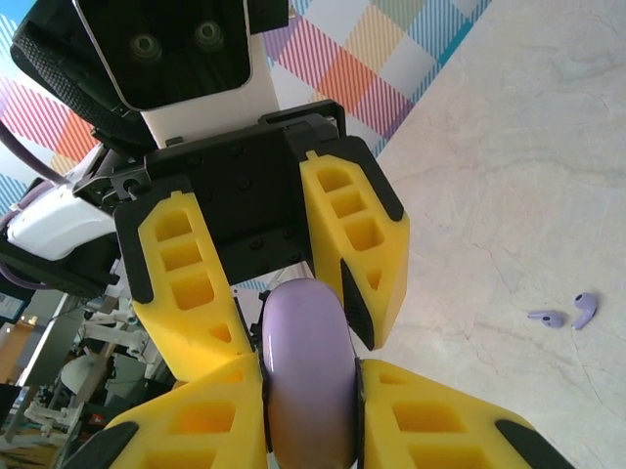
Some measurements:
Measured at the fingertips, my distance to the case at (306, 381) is 2 cm.
